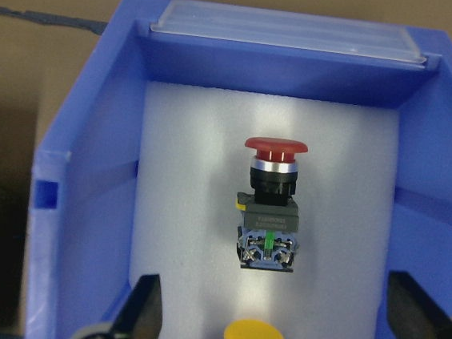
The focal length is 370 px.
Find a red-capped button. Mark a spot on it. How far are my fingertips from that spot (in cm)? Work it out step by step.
Where the fingertips would meet: pixel (272, 280), depth ≈ 16.0 cm
Red-capped button: pixel (272, 150), depth ≈ 21.9 cm
Ahead = object depth - fingertip depth = 21.9 - 16.0 = 5.9 cm
Right of the fingertips ≈ 0.4 cm
Down from the fingertips ≈ -5.6 cm
Total distance = √(ahead² + right² + down²) = √(5.9² + 0.4² + (-5.6)²) = 8.1 cm
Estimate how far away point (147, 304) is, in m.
0.126
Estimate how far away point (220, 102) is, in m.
0.255
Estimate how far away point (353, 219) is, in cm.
26.1
